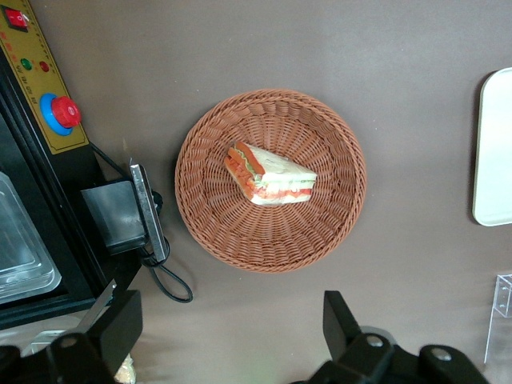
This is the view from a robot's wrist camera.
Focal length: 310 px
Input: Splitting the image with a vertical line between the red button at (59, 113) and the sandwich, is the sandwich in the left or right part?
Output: right
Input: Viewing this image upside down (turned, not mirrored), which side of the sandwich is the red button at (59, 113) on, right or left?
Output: right
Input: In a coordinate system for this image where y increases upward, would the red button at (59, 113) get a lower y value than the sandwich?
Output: no
